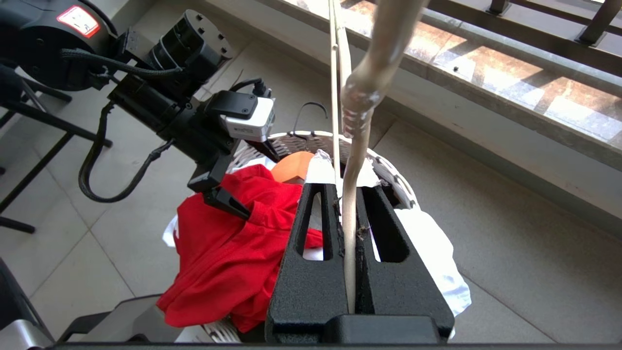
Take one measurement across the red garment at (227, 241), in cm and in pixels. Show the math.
Physical size ≈ 20.8 cm
Endpoints: (206, 322), (248, 167)
Size in the image = √((248 − 206)² + (322 − 167)²) = 161 px
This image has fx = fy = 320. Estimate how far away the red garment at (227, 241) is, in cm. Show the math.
Distance = focal length × physical size / size in the image = 320 × 20.8 / 161 = 41.3 cm
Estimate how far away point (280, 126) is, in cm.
93.1
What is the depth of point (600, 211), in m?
0.547
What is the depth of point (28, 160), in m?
1.235
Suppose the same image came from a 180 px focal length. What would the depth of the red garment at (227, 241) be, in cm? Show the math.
Distance = focal length × physical size / size in the image = 180 × 20.8 / 161 = 23.3 cm
